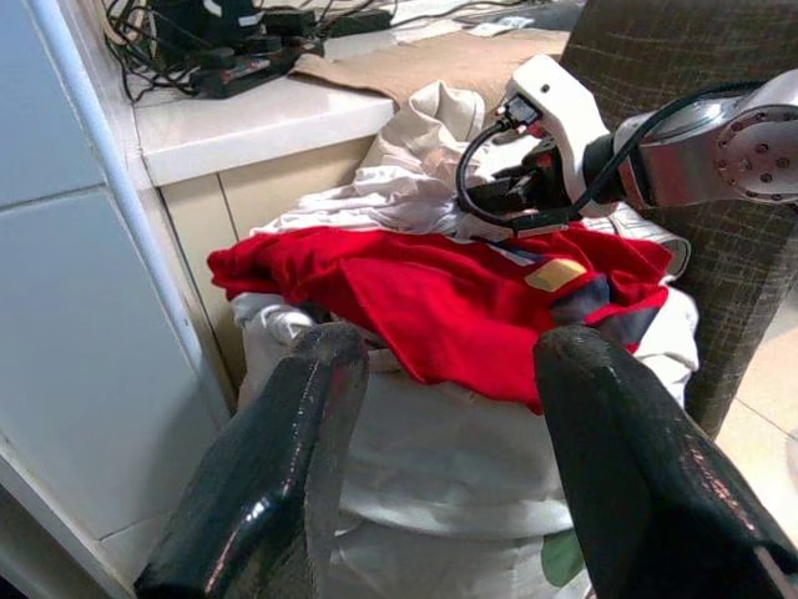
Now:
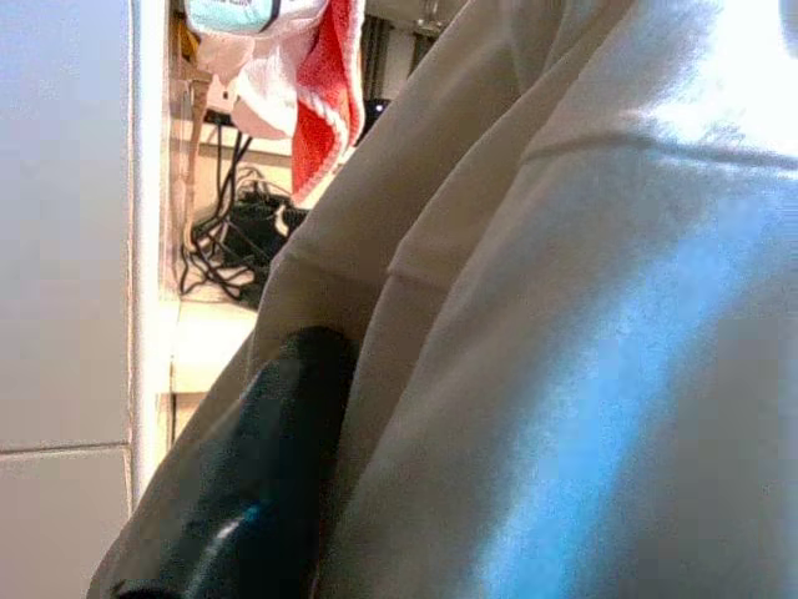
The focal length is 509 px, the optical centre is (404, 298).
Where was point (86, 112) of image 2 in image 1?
out of view
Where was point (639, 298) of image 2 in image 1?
out of view
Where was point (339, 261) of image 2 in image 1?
out of view
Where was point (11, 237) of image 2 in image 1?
out of view
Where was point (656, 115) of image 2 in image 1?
out of view
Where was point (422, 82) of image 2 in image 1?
out of view
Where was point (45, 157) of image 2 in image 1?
out of view
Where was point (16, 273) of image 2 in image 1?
out of view
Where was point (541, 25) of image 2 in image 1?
out of view
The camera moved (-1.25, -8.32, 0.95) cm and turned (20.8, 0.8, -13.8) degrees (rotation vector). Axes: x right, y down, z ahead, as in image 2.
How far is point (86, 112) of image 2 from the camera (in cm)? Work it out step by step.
Same point in image 1: out of view, so can't triangulate
Depth ≈ 20.4 cm
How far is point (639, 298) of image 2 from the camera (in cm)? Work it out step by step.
Same point in image 1: out of view, so can't triangulate
Depth ≈ 5.6 cm
